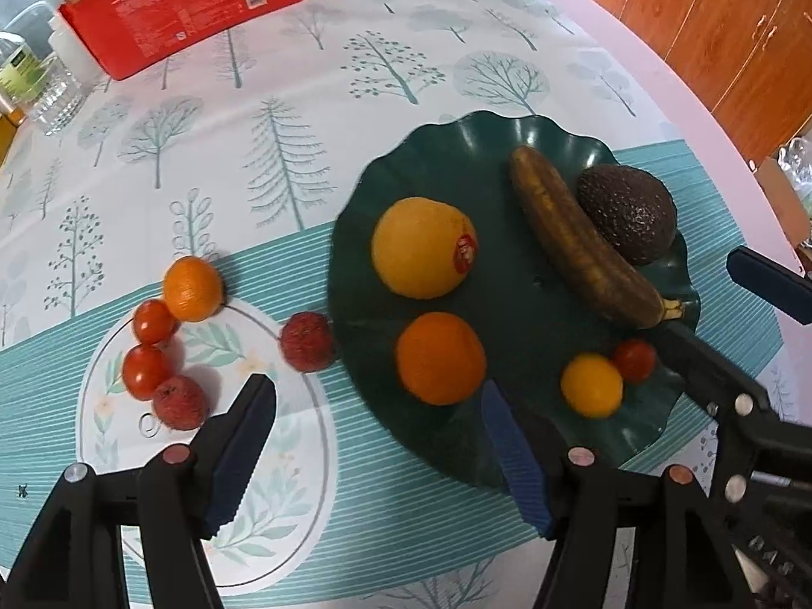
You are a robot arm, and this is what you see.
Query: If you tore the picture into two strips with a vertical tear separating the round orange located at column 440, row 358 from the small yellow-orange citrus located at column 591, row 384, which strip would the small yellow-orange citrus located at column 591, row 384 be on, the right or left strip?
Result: right
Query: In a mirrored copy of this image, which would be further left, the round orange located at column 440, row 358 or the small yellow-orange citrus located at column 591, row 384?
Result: the small yellow-orange citrus
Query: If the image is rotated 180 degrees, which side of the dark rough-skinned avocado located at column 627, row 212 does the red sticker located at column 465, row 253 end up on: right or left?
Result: right
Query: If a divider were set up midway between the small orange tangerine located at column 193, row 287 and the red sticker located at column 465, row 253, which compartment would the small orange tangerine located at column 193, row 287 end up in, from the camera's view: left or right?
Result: left
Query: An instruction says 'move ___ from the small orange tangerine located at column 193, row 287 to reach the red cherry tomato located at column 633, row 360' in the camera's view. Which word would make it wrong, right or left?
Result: left
